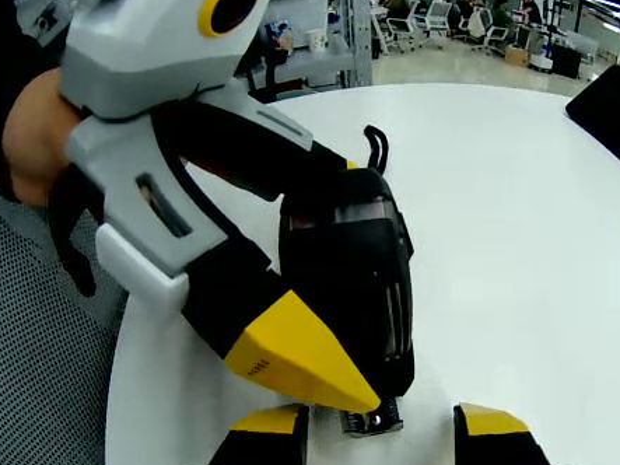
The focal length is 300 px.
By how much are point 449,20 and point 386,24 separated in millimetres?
1132

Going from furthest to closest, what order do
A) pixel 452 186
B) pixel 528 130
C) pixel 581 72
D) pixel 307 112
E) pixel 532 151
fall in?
pixel 581 72 → pixel 307 112 → pixel 528 130 → pixel 532 151 → pixel 452 186

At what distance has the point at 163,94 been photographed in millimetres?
90

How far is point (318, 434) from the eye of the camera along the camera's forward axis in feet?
0.387

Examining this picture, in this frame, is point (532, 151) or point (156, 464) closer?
point (156, 464)

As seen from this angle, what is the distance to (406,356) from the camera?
10.3 cm

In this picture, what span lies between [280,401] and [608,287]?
226 mm

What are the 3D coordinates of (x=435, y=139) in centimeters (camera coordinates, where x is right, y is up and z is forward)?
(12.6, 10.1, 28.0)

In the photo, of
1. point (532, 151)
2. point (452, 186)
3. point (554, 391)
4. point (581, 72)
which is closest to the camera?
point (554, 391)

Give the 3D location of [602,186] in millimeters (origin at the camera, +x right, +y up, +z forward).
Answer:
(292, 61, 192)

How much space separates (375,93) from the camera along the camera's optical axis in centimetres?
40.0

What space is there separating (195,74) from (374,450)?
0.576 ft

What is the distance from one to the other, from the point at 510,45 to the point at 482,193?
466.8 centimetres

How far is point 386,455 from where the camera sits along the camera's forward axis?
0.339 feet

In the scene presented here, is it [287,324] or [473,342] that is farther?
[473,342]

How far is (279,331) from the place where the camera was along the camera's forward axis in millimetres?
74

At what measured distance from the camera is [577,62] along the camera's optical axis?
8.210 feet

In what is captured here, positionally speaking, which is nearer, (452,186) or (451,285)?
(451,285)

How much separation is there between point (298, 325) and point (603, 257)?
23.0cm

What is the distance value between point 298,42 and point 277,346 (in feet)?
3.876

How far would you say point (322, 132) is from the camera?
1.077 ft

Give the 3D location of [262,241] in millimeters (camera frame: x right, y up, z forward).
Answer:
(-35, -6, 219)

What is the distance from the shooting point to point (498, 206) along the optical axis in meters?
0.196
